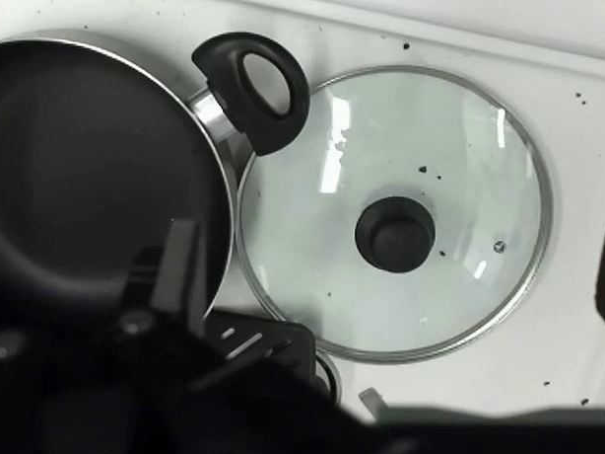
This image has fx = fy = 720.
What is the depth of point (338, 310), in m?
0.602
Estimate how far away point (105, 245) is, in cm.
59.4
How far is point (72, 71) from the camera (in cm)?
56.0
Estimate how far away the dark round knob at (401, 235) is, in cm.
54.5
